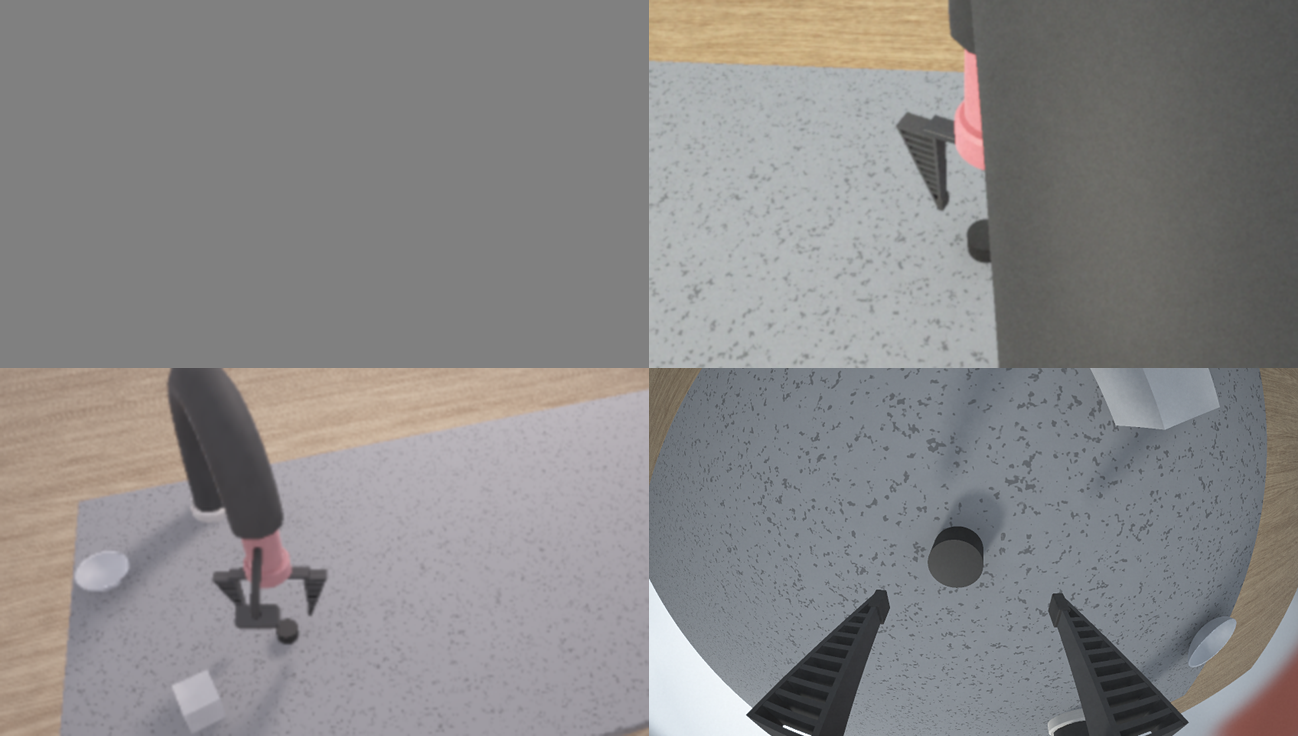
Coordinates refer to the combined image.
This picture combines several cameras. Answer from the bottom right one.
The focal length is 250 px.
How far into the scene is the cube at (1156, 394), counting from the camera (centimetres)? 8
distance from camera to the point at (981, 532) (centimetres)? 18
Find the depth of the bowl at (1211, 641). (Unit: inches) 9
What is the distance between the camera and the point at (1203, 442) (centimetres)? 13
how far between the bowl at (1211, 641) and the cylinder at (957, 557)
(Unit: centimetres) 41
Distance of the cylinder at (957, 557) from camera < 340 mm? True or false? True.
